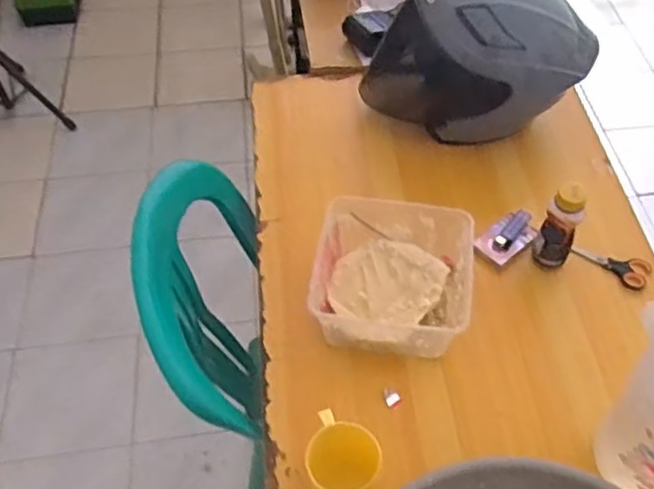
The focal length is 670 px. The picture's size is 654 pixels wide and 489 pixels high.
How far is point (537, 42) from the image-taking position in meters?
1.027

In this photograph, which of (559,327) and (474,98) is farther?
(474,98)

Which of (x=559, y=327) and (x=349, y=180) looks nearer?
(x=559, y=327)

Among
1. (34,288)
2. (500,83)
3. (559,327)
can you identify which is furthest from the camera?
(34,288)

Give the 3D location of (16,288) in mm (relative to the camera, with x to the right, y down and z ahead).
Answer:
(-836, 124, 1906)

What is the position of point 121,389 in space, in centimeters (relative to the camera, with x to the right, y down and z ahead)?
(-49.8, 35.7, 168.5)

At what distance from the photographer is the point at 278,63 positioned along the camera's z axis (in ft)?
7.093

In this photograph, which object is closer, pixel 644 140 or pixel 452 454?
pixel 452 454

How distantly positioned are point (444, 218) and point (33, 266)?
4.627 feet

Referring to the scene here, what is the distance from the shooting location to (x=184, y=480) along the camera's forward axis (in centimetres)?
152.5

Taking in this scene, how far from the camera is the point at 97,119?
2366 mm

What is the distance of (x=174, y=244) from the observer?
0.935 metres

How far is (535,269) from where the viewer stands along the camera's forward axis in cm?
95.9

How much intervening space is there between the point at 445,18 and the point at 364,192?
28.6 cm

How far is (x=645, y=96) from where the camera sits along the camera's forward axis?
2304mm

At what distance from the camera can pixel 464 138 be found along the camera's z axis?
1.100m

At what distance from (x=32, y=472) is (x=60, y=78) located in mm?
1446

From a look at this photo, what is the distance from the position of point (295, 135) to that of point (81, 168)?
1.301m

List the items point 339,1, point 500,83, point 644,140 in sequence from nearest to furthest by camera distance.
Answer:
point 500,83 < point 339,1 < point 644,140

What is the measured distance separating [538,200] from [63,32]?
2.177m

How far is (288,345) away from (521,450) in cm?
32.9

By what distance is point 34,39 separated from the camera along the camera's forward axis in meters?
2.571

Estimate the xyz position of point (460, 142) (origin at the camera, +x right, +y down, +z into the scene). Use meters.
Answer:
(0.224, -0.170, 1.106)
